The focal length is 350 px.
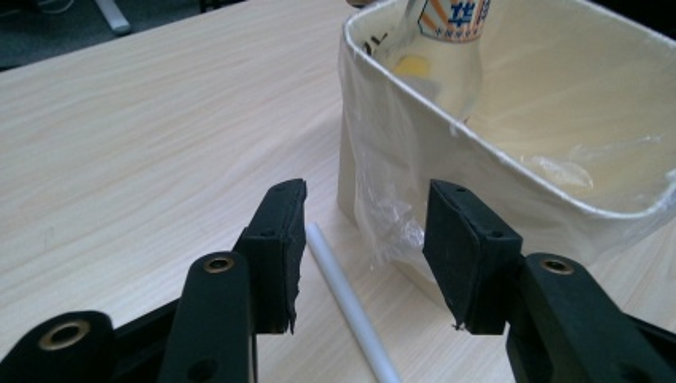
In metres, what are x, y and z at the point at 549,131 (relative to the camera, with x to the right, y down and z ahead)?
(0.160, -0.046, 0.261)

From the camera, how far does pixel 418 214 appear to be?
0.551 feet

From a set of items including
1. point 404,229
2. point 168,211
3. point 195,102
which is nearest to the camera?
point 404,229

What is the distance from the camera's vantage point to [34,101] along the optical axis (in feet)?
1.069

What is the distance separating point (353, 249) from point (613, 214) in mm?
171

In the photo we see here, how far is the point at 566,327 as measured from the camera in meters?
0.054

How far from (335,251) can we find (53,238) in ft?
0.673

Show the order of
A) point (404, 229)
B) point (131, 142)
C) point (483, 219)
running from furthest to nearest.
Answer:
point (131, 142) > point (404, 229) > point (483, 219)

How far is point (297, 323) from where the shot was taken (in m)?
0.229

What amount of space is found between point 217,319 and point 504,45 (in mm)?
280

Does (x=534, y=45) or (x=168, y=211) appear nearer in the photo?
(x=534, y=45)

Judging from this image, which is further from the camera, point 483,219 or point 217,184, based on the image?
point 217,184

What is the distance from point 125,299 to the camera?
0.228 m

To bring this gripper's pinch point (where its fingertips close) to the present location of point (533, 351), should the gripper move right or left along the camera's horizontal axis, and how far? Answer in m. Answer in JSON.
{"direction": "right", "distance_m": 0.029}

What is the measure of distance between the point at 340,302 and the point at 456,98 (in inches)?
5.93

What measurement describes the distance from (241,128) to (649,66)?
0.989 feet

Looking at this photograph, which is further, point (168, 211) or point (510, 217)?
point (168, 211)

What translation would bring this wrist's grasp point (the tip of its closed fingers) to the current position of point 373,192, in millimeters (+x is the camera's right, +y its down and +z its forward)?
(9, -7, 66)

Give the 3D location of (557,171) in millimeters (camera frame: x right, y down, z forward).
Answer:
(135, -13, 213)

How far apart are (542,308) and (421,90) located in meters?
0.128

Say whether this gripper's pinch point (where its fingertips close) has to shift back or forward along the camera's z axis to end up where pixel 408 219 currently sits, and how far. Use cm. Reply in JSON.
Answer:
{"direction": "forward", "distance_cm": 5.7}

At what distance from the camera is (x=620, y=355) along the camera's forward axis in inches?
1.94

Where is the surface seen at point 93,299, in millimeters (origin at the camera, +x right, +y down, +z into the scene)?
(-162, 71, 226)

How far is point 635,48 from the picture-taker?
0.204 metres

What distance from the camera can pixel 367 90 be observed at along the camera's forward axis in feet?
0.538

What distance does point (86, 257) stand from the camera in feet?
0.795

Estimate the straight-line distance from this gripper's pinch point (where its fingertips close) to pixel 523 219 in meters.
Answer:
0.068
